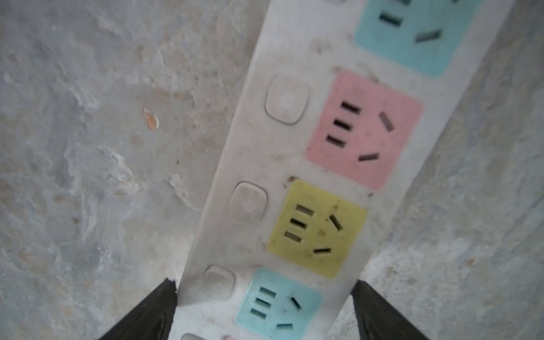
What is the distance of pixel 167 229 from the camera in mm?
128

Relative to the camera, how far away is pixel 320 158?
0.071 meters

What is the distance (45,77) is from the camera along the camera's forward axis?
0.118 m

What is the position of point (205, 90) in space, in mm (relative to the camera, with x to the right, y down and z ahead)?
(-34, -49, 110)

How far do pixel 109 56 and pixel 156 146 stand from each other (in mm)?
54

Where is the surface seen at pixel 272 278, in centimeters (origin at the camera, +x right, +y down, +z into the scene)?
(0.4, 4.0, 8.3)

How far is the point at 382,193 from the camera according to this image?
2.82 inches

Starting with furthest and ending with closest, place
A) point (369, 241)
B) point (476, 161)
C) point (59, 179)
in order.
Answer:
point (59, 179) > point (476, 161) > point (369, 241)

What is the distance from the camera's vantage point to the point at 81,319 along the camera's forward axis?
14.8cm

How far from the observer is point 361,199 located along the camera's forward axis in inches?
2.85

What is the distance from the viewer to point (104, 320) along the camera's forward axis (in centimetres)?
14.6

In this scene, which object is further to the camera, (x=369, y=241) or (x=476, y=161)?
(x=476, y=161)

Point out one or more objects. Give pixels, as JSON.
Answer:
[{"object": "pastel power strip", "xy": [258, 147]}]

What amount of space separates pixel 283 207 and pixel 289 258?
0.021 meters

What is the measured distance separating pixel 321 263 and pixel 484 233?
4.26 inches

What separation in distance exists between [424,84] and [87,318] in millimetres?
247

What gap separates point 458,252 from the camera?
113 millimetres

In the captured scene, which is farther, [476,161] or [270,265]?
[476,161]
